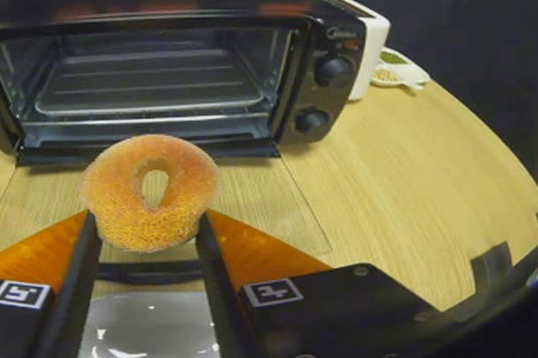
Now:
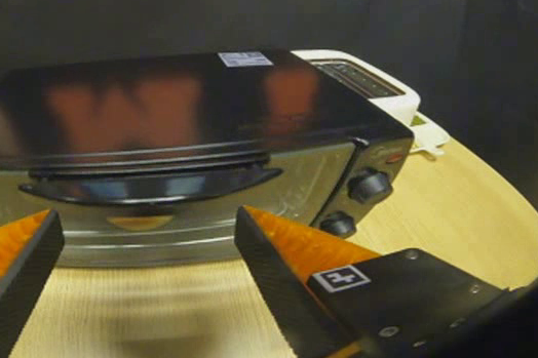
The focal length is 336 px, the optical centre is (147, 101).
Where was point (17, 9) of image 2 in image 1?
out of view
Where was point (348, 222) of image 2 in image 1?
[321, 116]
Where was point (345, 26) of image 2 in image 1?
out of view
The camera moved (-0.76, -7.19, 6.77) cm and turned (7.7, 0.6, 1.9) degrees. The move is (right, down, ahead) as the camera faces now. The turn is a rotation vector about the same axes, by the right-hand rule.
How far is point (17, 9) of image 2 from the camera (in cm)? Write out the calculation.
Match in image 1: out of view, so can't triangulate
Depth ≈ 73.8 cm
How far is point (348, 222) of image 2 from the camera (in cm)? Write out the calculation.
Match in image 1: (321, 116)
Lens distortion: too large to triangulate
Depth ≈ 25.6 cm
